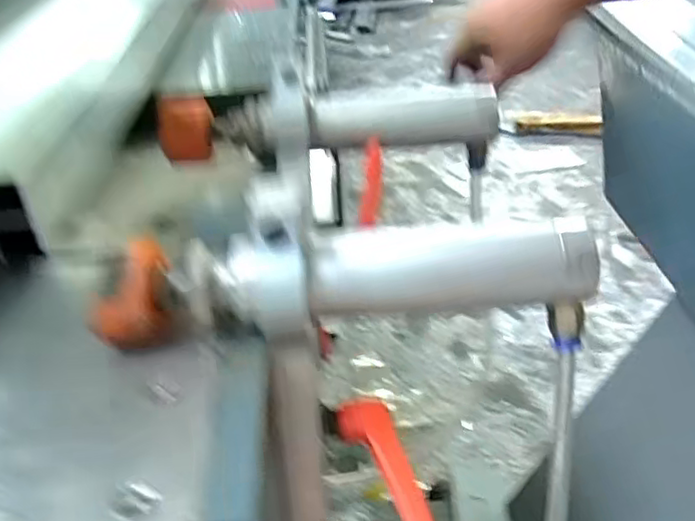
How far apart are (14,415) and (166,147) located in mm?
206

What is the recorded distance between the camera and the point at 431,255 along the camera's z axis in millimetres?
273

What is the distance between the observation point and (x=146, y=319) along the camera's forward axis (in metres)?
0.27

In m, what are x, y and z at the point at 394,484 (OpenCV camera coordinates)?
(0.020, 0.099, 0.286)

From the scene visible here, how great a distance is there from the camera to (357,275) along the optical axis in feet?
0.88

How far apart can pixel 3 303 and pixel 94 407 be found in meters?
0.10

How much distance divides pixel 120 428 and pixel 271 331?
0.07 m

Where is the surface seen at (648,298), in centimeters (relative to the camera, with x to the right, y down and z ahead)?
(81.1, 10.3, 175.1)

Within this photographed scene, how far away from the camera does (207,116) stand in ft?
1.36

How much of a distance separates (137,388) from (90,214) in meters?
0.15

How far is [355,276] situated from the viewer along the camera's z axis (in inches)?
10.59

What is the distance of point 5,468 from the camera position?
0.773 ft

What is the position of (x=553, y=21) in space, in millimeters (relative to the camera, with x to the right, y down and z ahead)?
(156, -181, 494)

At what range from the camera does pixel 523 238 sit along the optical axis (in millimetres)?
270

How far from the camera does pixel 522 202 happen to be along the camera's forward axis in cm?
231.7

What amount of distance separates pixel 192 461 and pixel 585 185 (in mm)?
2337

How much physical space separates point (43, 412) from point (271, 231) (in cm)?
11.6

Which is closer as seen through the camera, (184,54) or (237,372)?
(237,372)

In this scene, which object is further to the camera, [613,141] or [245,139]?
[613,141]

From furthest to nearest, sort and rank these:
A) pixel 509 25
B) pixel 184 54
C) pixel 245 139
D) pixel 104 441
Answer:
pixel 184 54 → pixel 509 25 → pixel 245 139 → pixel 104 441

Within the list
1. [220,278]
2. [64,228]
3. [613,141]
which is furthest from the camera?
[613,141]

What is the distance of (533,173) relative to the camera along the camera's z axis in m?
2.46

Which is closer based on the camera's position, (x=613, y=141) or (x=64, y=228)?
(x=64, y=228)
